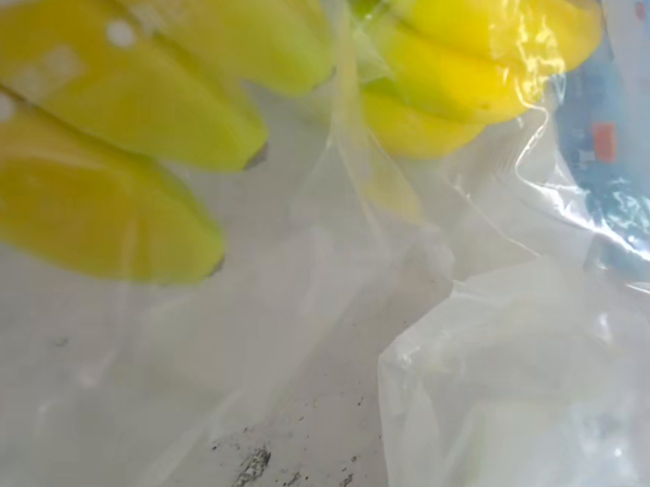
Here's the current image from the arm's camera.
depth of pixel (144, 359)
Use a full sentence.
In camera coordinates, pixel (144, 359) has a depth of 189 millimetres.

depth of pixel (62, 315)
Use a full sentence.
In camera coordinates, pixel (62, 315) has a depth of 173 millimetres.

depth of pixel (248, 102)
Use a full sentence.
In camera coordinates, pixel (248, 102) has a depth of 116 millimetres.

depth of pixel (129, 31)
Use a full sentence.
In camera coordinates, pixel (129, 31) has a depth of 95 millimetres.

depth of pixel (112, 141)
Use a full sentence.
In camera coordinates, pixel (112, 141) has a depth of 110 millimetres.

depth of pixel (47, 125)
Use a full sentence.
In camera coordinates, pixel (47, 125) has a depth of 105 millimetres.

